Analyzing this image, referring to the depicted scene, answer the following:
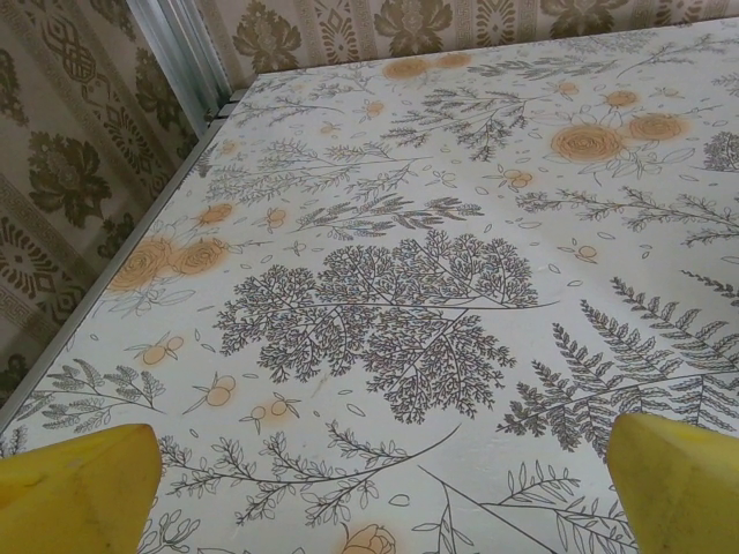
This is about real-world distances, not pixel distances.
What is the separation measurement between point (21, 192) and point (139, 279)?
0.118 m

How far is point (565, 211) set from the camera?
236mm

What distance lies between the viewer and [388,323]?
8.18 inches

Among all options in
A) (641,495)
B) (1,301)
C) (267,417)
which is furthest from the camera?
(1,301)

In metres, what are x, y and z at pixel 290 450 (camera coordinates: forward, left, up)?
(0.176, 0.033, -0.068)

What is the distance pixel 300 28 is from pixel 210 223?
0.241 metres

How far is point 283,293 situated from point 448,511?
13.1 centimetres

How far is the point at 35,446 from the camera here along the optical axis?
0.199 metres

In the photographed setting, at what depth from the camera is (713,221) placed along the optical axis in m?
0.213

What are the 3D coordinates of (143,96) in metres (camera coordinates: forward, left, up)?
(0.402, 0.207, 0.164)

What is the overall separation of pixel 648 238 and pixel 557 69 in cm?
18.6

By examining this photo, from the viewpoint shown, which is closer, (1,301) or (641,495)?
(641,495)

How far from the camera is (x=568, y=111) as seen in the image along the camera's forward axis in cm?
29.7

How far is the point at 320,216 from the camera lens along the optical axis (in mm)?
271

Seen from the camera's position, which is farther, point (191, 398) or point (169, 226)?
point (169, 226)

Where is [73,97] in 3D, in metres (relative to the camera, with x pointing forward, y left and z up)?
(0.334, 0.226, 0.135)

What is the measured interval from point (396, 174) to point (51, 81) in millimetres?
258

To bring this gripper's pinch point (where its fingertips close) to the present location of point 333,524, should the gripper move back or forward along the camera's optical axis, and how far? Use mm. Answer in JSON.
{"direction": "forward", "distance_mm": 61}

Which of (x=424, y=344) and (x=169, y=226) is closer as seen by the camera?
(x=424, y=344)

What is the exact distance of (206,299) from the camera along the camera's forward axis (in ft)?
0.792

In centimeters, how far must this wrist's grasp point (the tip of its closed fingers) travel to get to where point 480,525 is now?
7.8

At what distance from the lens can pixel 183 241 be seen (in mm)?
280

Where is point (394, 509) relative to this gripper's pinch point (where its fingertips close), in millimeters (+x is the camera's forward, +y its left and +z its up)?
(61, -5, -46)

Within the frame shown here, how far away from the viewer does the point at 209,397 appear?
0.199 meters

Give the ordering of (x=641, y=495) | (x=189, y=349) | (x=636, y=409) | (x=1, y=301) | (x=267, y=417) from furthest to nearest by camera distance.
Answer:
(x=1, y=301) → (x=189, y=349) → (x=267, y=417) → (x=636, y=409) → (x=641, y=495)

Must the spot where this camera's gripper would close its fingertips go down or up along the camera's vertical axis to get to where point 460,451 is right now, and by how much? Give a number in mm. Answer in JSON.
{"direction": "down", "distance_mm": 29}

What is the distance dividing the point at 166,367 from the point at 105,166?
0.232 metres
